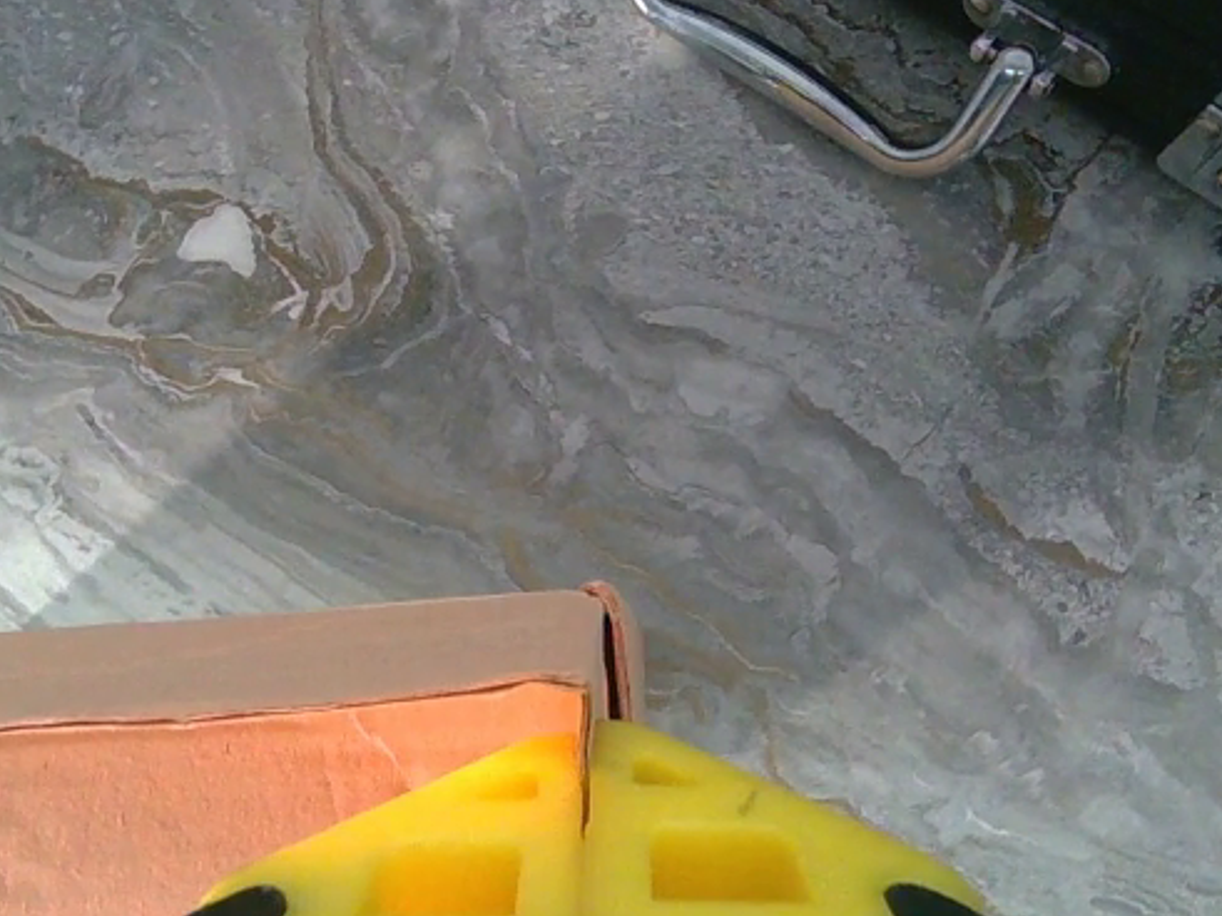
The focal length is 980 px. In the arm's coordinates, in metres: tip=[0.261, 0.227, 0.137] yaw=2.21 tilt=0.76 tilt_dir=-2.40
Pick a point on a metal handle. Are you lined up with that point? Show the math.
Metal handle: pixel (732, 46)
Where the gripper would land if lowered straight down: (640, 751)
Gap right in the picture: about 0.030 m
Gap up in the picture: about 0.163 m
Picture right, in the arm's axes = (cos(yaw), sin(yaw)) = (cos(2.21), sin(2.21)) = (-0.597, 0.803)
Picture up, in the arm's axes = (-sin(yaw), cos(yaw)) = (-0.803, -0.597)
Move = gap right * picture right + gap up * picture up = 0.030 * (-0.597, 0.803) + 0.163 * (-0.803, -0.597) = (-0.149, -0.073) m
New position = tip + move = (0.261, 0.227) + (-0.149, -0.073) = (0.112, 0.154) m
Distance to move = sqrt((-0.149)^2 + (-0.073)^2) = 0.166 m
Lined up (within 0.02 m)? 0.166 >= 0.02, so no
